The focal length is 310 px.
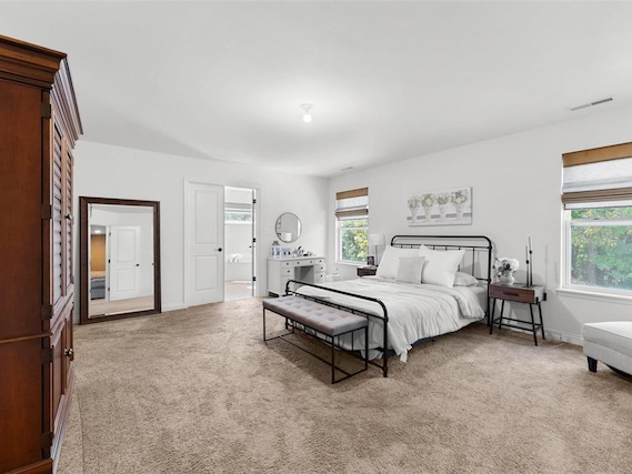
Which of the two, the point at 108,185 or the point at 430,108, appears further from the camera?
the point at 108,185

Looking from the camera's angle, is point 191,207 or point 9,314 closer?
point 9,314

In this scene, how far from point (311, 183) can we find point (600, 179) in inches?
185

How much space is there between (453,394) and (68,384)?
9.12 ft

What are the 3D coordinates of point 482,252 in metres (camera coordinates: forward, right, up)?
(4.29, 2.30, -0.21)

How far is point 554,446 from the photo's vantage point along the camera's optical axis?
1.79m

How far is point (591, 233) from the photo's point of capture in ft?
11.3

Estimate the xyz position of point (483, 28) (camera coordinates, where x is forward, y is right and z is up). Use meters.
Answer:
(1.96, 1.06, 1.31)

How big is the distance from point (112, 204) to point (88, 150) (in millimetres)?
795

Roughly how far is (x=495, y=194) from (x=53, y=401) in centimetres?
472

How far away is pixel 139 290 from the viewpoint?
4841 millimetres

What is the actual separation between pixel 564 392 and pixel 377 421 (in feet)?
5.12

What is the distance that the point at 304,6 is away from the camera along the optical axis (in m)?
1.78

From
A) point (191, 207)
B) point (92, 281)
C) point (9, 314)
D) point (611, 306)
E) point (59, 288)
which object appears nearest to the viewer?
point (9, 314)

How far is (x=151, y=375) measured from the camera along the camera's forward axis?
2738mm

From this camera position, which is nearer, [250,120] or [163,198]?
[250,120]

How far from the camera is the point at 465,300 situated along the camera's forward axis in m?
3.57

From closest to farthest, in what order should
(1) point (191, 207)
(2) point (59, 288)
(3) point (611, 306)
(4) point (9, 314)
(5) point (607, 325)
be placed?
(4) point (9, 314) → (2) point (59, 288) → (5) point (607, 325) → (3) point (611, 306) → (1) point (191, 207)

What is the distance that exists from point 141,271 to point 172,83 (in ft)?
10.4

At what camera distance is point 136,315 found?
473 cm

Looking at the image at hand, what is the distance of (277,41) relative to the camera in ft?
6.91

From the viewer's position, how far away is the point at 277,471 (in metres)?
1.63

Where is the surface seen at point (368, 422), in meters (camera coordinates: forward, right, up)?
(2.03, 0.34, -1.21)
